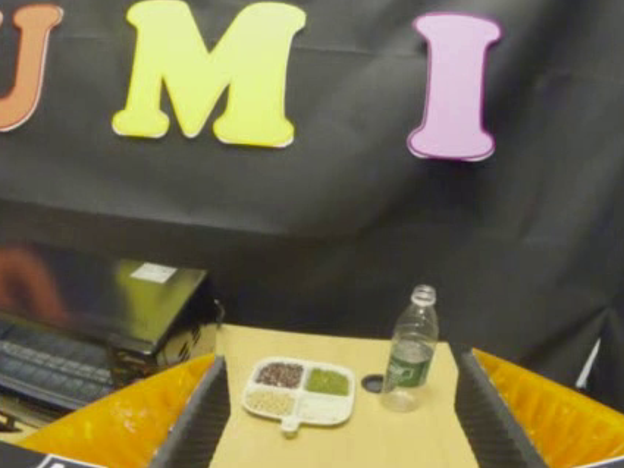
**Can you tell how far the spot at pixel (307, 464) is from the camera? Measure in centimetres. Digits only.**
51.4

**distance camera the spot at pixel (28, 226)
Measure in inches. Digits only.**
35.0

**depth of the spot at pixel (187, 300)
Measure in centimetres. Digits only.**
55.0

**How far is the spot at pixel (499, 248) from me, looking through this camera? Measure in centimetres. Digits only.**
85.8

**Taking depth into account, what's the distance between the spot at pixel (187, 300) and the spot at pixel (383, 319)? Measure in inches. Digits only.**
18.6

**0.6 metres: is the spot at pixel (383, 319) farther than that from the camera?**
Yep

